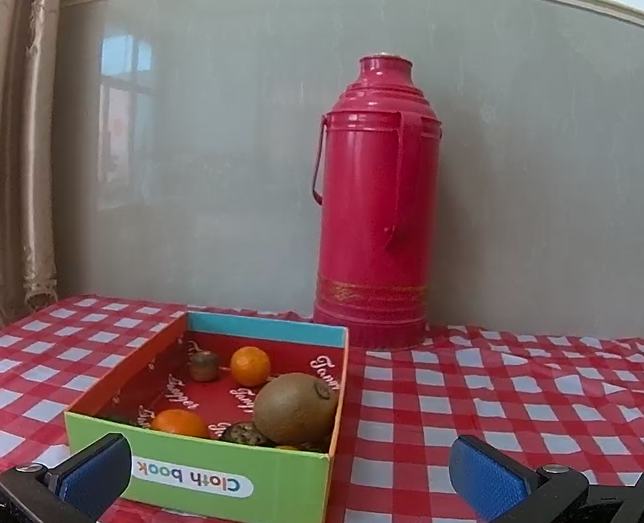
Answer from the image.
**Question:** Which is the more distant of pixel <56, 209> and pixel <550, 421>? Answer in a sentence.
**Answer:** That would be pixel <56, 209>.

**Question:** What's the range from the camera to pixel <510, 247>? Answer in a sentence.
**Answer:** The depth is 0.684 m.

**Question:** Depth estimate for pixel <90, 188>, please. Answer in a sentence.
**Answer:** It's roughly 0.743 m from the lens.

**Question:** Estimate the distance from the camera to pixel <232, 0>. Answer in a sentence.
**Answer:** It's about 0.676 m away.

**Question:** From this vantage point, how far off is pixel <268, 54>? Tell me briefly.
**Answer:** Looks like 0.684 m.

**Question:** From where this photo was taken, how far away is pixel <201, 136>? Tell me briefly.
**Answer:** Around 0.712 m.

